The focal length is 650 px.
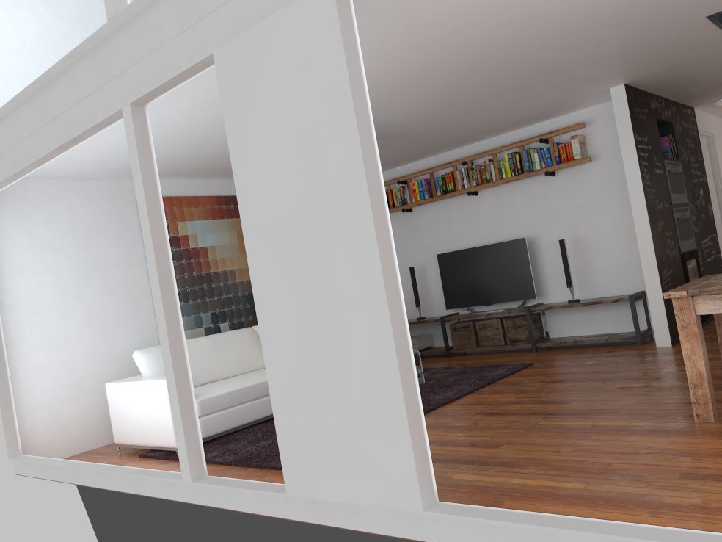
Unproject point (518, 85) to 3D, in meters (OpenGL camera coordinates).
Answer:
(1.34, 1.58, -5.53)

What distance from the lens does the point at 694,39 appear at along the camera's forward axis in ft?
16.5

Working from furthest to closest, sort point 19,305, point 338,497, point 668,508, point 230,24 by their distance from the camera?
1. point 19,305
2. point 230,24
3. point 338,497
4. point 668,508

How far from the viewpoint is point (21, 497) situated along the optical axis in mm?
6454

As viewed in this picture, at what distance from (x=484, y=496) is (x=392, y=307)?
1.12 metres

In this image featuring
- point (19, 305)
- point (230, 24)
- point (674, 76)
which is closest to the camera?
point (230, 24)

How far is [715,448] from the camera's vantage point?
10.3ft

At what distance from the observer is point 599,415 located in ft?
13.4

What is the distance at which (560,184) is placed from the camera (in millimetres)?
7179

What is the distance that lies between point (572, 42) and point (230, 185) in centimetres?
424

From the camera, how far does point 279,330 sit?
2940 millimetres

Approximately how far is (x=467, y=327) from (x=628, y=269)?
1.93 m

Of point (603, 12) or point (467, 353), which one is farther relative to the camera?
point (467, 353)

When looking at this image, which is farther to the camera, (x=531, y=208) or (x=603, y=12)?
(x=531, y=208)

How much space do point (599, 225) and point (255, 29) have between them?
5107 mm

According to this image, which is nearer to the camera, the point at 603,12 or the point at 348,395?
the point at 348,395

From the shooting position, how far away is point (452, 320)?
8286mm

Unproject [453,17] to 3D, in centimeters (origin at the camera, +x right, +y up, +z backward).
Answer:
(54, 148, -378)

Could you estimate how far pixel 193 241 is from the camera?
277 inches

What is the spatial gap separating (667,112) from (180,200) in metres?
5.36

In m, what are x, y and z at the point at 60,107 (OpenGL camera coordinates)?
(-1.98, 1.08, -4.30)

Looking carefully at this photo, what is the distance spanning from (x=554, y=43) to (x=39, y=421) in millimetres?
5157

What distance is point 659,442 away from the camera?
336cm
